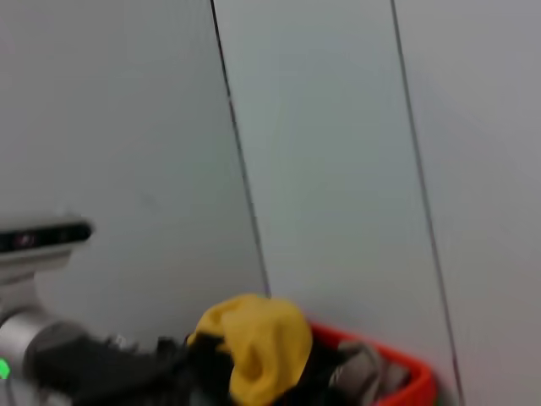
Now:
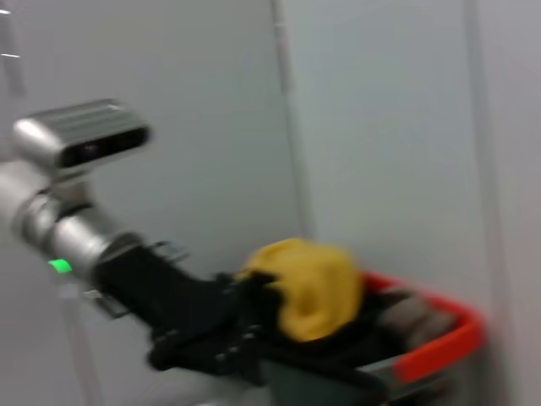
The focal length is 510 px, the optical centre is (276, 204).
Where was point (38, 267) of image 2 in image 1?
out of view
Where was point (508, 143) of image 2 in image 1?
[439, 183]
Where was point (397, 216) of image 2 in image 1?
[343, 263]
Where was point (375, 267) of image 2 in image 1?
[328, 318]
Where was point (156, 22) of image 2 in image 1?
[86, 78]
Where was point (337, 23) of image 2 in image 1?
[269, 71]
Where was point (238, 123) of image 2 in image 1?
[179, 176]
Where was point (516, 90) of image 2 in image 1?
[440, 129]
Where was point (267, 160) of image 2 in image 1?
[212, 211]
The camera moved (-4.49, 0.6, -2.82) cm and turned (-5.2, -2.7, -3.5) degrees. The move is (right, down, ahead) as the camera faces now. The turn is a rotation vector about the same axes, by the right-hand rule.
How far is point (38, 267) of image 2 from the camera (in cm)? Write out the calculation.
Same point in image 1: out of view, so can't triangulate
Depth by eye: about 70.8 cm
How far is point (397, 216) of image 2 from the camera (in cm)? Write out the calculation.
Same point in image 1: (343, 263)
Lens distortion: small
Without the rotation = (343, 263) rotated by (5.2, 2.7, 3.5) degrees = (365, 221)
Parallax in x = 365 - 397 = -32 px
Pixels from centre = 365 - 276 = 89 px
Depth = (focal length * move right - pixels from centre * move ahead) / parallax = (510 * (-4.49) - 89 * (-2.82)) / (-32) = (-2289.9 - (-250.98)) / (-32) = -2038.92 / (-32) = 63.7 cm
